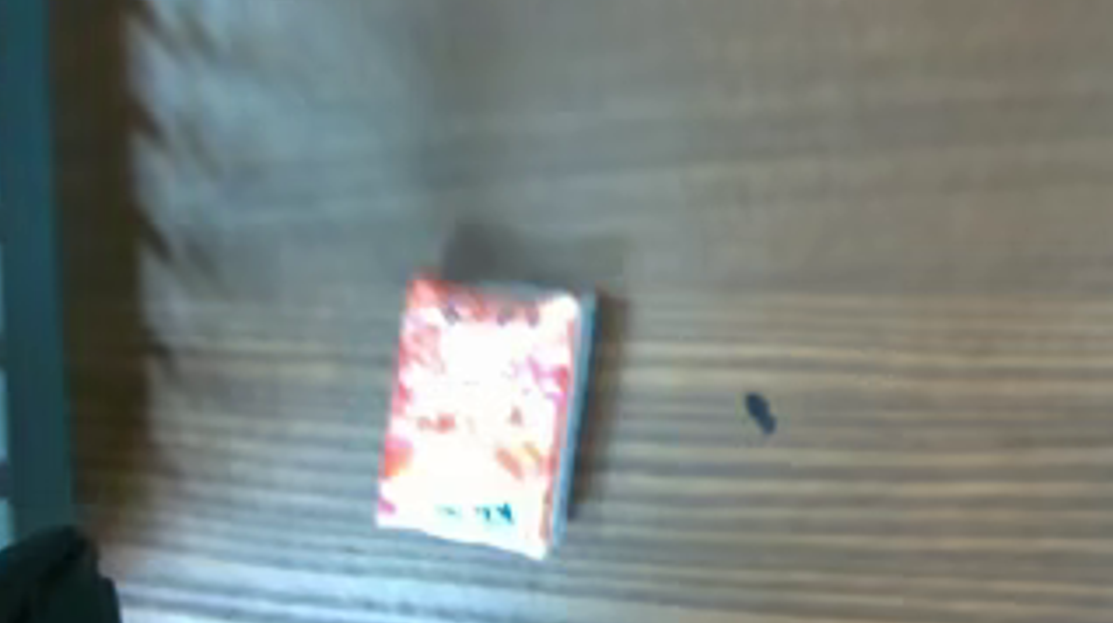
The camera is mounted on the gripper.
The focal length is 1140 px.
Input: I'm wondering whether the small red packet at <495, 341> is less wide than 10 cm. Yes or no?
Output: Yes.
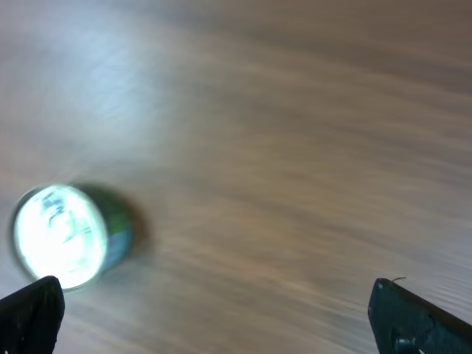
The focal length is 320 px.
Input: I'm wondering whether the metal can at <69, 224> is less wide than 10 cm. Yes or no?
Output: Yes.
